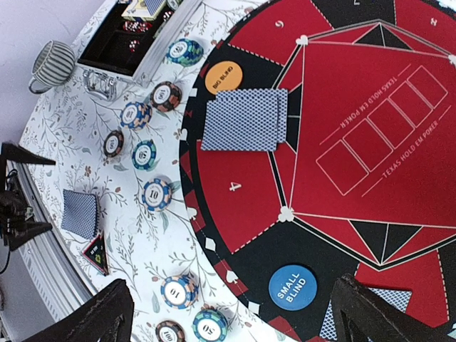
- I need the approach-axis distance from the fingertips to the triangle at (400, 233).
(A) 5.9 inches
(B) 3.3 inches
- B
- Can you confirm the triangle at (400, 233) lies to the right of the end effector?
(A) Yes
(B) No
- A
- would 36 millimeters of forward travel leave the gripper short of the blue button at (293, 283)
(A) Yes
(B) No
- A
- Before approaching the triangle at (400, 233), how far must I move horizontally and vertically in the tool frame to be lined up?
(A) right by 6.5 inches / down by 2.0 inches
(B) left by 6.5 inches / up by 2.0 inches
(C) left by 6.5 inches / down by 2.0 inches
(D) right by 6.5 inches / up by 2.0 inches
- A
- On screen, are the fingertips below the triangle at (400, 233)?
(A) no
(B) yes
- B
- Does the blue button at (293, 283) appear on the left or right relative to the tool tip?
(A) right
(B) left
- A
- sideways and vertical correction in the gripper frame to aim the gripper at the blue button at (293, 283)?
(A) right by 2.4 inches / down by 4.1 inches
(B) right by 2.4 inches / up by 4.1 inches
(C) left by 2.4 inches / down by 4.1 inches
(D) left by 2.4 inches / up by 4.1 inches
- A
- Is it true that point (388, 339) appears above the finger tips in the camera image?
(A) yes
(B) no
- B
